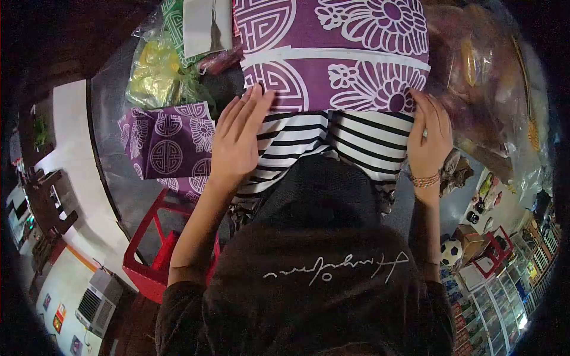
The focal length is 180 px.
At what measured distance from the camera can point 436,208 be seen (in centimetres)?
24.5

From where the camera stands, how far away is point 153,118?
540 mm

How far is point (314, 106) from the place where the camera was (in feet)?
0.68

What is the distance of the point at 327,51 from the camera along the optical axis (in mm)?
162

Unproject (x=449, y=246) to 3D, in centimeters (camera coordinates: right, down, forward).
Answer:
(115.4, 44.8, 85.5)

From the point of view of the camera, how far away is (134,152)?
534 millimetres

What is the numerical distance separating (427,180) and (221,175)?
1.035 feet

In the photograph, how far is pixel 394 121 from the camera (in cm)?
23.3

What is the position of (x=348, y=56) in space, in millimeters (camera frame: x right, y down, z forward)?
(68, -141, 158)

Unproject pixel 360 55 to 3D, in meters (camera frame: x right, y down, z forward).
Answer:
(0.082, -0.142, 0.154)

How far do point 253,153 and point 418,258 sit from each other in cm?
33.8

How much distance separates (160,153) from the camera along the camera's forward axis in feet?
1.84

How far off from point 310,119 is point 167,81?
57.7cm

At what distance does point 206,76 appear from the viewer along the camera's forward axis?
528 mm

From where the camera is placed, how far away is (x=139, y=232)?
531mm
